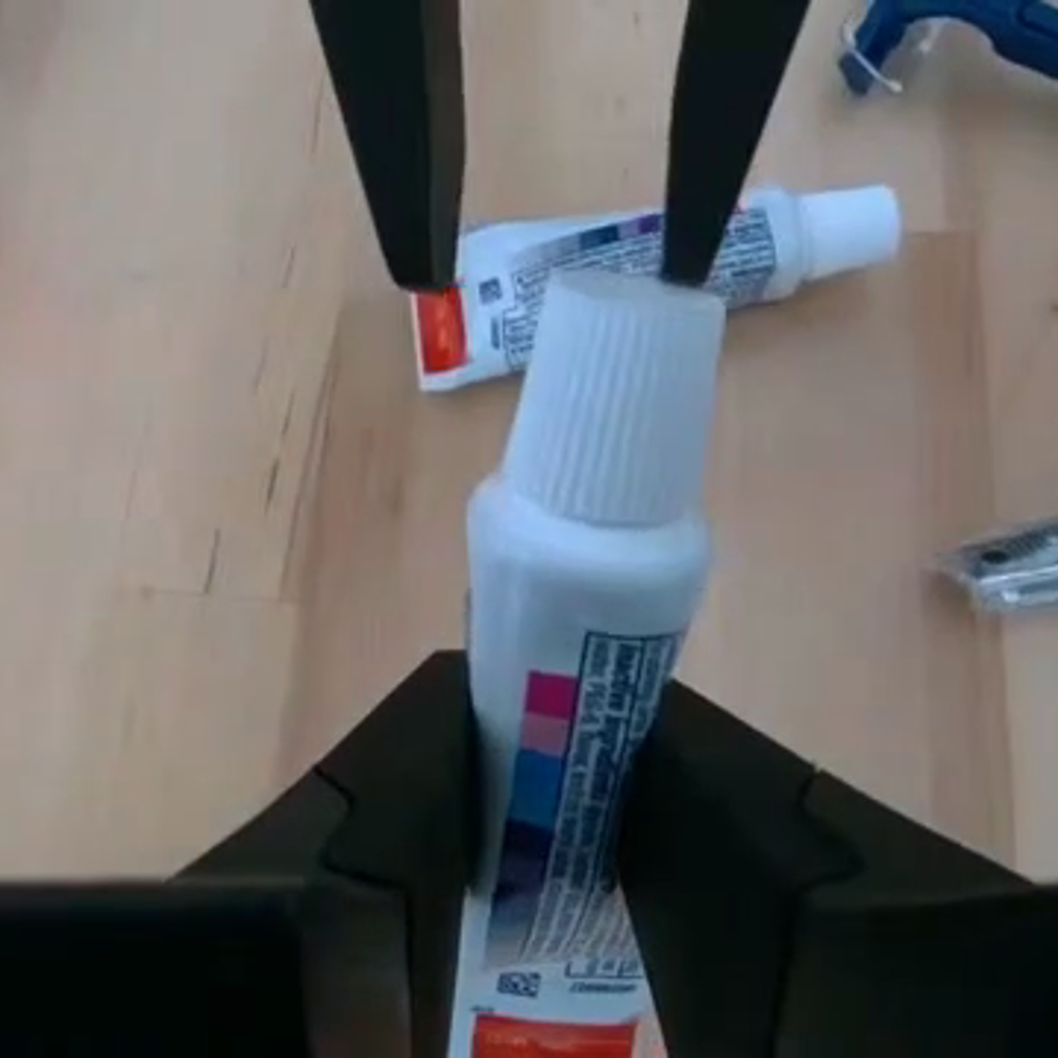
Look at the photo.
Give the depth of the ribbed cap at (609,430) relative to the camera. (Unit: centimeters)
7.7 cm or so.
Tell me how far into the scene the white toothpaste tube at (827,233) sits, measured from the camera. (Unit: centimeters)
I'd estimate 18.9 cm.
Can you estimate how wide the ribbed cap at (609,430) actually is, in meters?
Somewhere near 0.015 m.
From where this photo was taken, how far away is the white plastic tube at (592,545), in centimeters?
Approximately 7.9 cm.
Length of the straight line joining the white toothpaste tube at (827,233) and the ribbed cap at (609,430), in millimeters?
Straight line: 138 mm.
